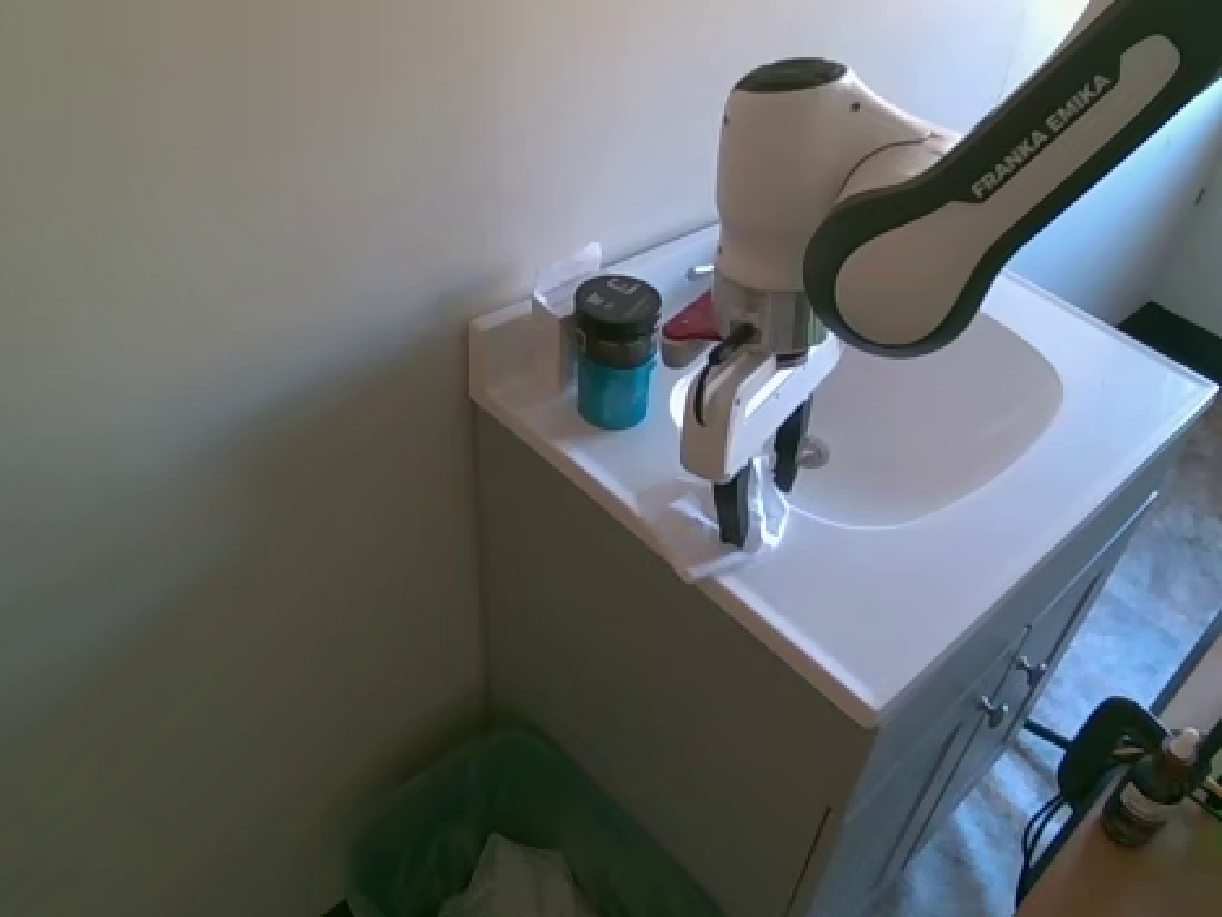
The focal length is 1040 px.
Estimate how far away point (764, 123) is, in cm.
61.8
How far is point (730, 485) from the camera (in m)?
0.759
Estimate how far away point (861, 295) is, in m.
0.565
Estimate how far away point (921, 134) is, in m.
0.630
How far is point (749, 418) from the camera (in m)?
0.711
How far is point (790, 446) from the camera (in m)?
0.843
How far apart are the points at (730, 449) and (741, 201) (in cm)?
16.2
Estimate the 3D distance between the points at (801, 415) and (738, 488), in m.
0.101
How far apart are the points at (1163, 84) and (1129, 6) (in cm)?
4.0
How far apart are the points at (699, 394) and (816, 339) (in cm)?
9.8
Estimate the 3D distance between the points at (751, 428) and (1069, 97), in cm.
30.4
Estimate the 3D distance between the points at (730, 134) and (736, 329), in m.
0.129
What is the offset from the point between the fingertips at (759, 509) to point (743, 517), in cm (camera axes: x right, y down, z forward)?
-1.3, 0.4, -5.5
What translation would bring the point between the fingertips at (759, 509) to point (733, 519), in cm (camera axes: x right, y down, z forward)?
-2.1, 0.6, -5.5
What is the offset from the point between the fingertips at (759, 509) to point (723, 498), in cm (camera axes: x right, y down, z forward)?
-2.9, -1.0, -6.6
